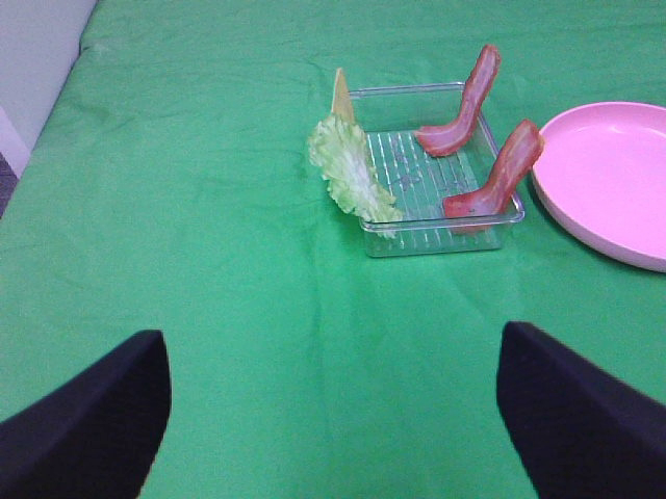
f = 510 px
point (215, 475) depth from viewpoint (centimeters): 34
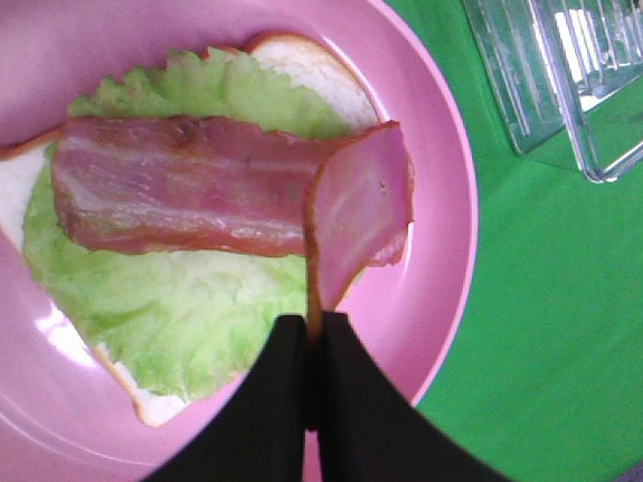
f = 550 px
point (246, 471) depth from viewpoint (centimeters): 7
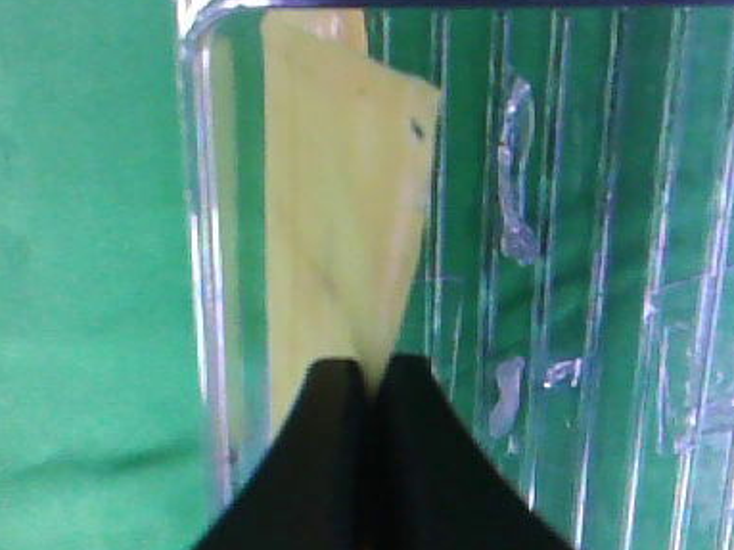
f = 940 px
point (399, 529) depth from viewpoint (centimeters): 9
